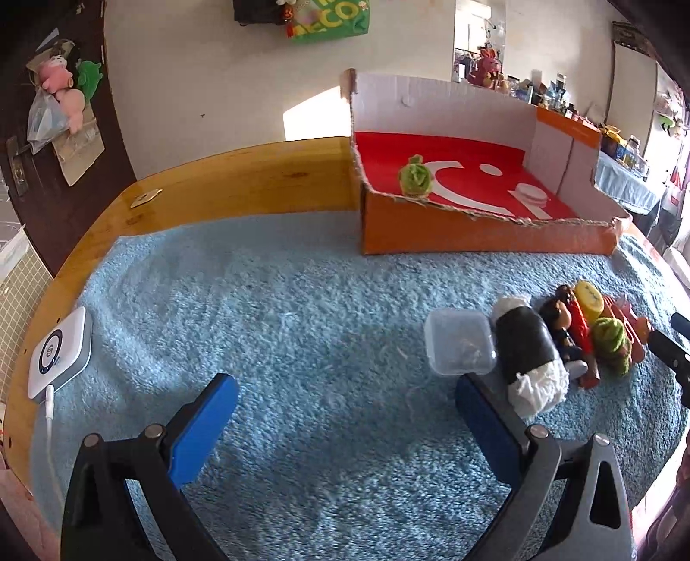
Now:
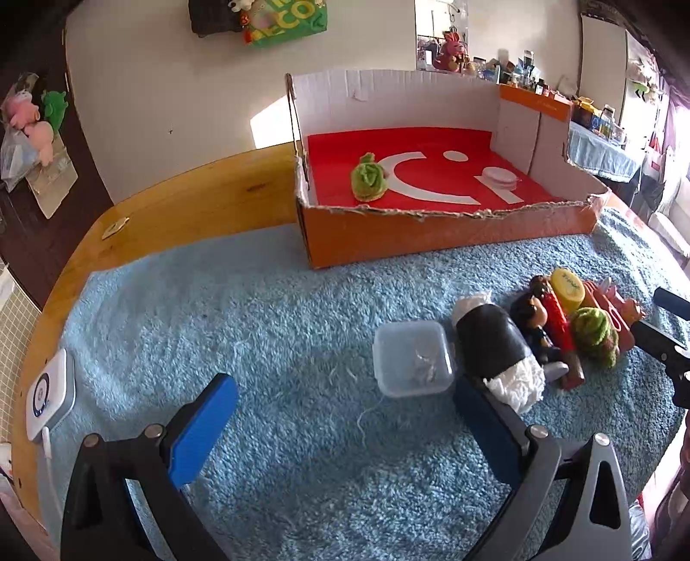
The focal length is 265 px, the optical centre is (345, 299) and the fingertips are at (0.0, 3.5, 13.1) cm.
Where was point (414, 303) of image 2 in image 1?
[457, 295]
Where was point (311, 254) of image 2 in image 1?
[365, 239]
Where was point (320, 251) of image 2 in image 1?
[373, 237]
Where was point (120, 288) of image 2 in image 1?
[152, 253]
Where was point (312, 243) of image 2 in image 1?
[368, 228]
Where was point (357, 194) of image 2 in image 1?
[405, 191]
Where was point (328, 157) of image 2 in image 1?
[376, 154]
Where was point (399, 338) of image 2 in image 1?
[450, 322]
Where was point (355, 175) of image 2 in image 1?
[405, 174]
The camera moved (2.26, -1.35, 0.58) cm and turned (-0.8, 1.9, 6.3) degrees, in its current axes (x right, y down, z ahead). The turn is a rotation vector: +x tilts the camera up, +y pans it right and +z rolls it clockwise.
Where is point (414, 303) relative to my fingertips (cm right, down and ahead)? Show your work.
Match in image 1: (457, 295)
Lens distortion: too large to triangulate
Depth by eye ≈ 14.4 cm
Right of the camera = (x − centre x) × depth ÷ focal length = (414 − 345) × 14.4 ÷ 265 = 3.7 cm
Down from the camera = (y − centre y) × depth ÷ focal length = (303 − 299) × 14.4 ÷ 265 = 0.2 cm
Offset = (right, down, depth) − fingertips = (3.7, 0.2, 14.4) − (0.0, 3.5, 13.1) = (3.7, -3.3, 1.3) cm
Is that point where the fingertips would close? no
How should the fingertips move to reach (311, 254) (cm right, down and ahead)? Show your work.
Match in image 1: (365, 239)
Lens distortion: small
Without the rotation = (365, 239) rotated by (0.8, -1.9, -6.3) degrees = (349, 234)
Parallax in x = 349 − 311 = 38 px
Pixels from centre = 349 − 345 = 4 px
Depth = (focal length × move right − pixels from centre × move ahead) ÷ parallax = (265 × 2.26 − 4 × 0.58) ÷ 38 = (598.9 − 2.32) ÷ 38 = 596.58 ÷ 38 = 15.7 cm
Right of the camera = (x − centre x) × depth ÷ focal length = (311 − 345) × 15.7 ÷ 265 = -2.0 cm
Down from the camera = (y − centre y) × depth ÷ focal length = (254 − 299) × 15.7 ÷ 265 = -2.7 cm
Offset = (right, down, depth) − fingertips = (-2.0, -2.7, 15.7) − (0.0, 3.5, 13.1) = (-2.0, -6.2, 2.6) cm
Is that point where the fingertips would close? no
